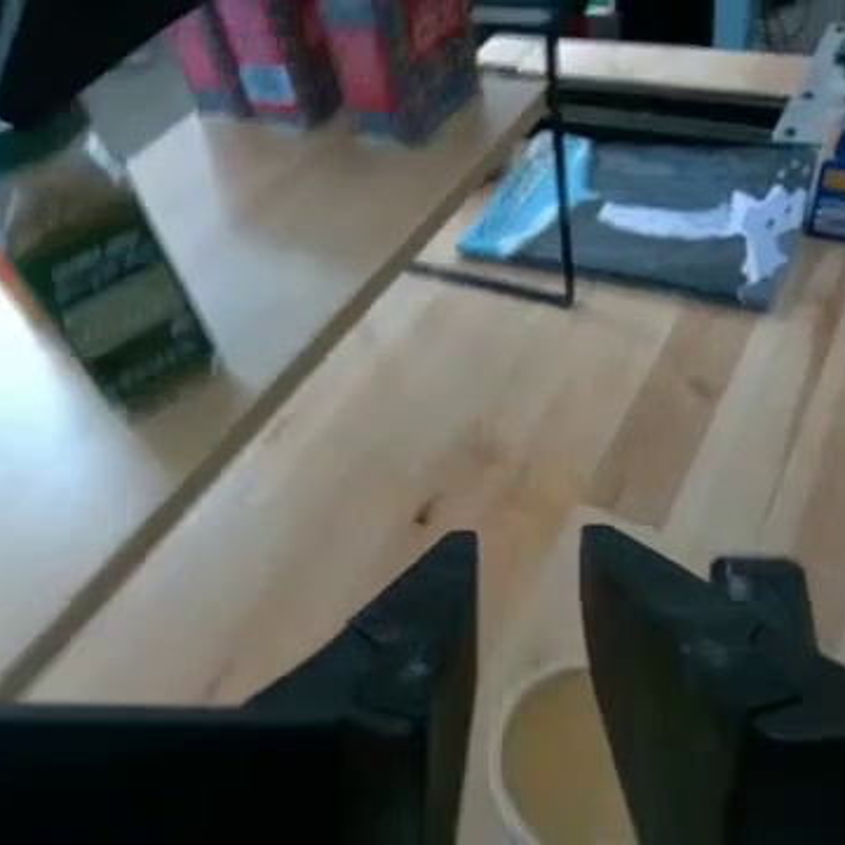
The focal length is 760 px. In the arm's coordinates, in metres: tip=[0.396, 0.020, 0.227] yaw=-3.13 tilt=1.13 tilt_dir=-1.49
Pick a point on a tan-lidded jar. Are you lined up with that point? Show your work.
Tan-lidded jar: pixel (552, 752)
Going straight down, the gripper lands at: (561, 829)
Error right in the image ≈ -0.001 m
Error up in the image ≈ 0.019 m
Image right, in the arm's axes = (cos(yaw), sin(yaw)) = (cos(-3.13), sin(-3.13)) = (-1.000, -0.012)
Image up, in the arm's axes = (-sin(yaw), cos(yaw)) = (0.012, -1.000)
Move = error right · image right + error up · image up = -0.001 · (-1.000, -0.012) + 0.019 · (0.012, -1.000) = (0.001, -0.019) m
New position = tip + move = (0.396, 0.020) + (0.001, -0.019) = (0.397, 0.001) m
Distance to move = √(0.001² + (-0.019)²) = 0.019 m
Lined up (within 0.02 m)? 0.019 < 0.02, so yes
